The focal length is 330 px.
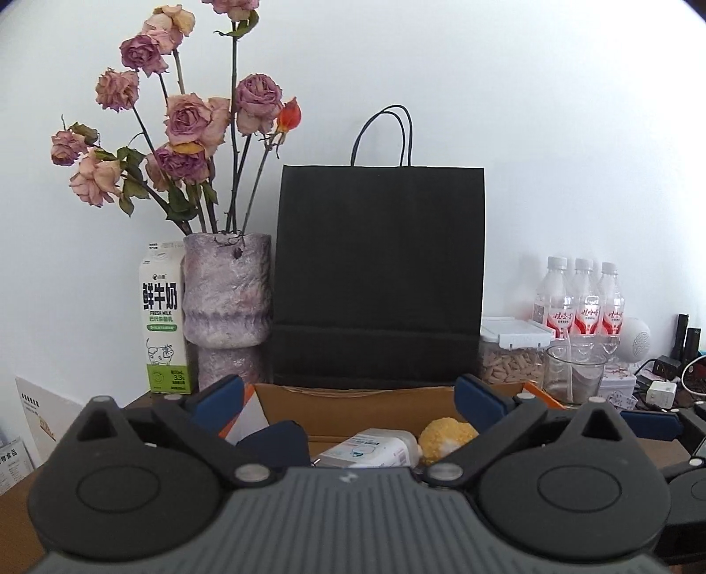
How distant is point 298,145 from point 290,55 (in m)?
0.18

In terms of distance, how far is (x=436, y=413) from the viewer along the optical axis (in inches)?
13.90

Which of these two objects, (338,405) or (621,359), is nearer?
(338,405)

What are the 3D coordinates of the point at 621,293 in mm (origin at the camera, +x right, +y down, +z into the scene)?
(479, -5, 432)

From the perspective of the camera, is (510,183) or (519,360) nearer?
(519,360)

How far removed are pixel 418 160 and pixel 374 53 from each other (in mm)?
215

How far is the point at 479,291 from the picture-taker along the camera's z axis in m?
0.37

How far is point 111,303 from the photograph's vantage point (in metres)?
0.55

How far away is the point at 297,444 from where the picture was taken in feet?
0.76

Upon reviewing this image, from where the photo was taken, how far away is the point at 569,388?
349 millimetres

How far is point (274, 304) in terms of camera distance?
40.1 centimetres

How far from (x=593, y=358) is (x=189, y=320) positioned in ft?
2.06

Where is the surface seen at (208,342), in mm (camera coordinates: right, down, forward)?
(-182, 60, 394)

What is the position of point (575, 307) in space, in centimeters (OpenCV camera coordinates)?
(35.5, 1.7, 43.1)

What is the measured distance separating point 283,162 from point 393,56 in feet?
0.88

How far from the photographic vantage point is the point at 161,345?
1.431ft

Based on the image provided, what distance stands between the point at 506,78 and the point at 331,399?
0.58 meters

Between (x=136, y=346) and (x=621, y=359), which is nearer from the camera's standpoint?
(x=621, y=359)

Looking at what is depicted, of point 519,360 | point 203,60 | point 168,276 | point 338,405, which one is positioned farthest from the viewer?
point 203,60

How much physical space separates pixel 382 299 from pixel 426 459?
191mm

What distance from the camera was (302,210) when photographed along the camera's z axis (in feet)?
1.28

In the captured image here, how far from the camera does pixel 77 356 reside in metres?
0.58

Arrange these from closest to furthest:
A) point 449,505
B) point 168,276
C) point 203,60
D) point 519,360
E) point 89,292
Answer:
point 449,505
point 519,360
point 168,276
point 203,60
point 89,292
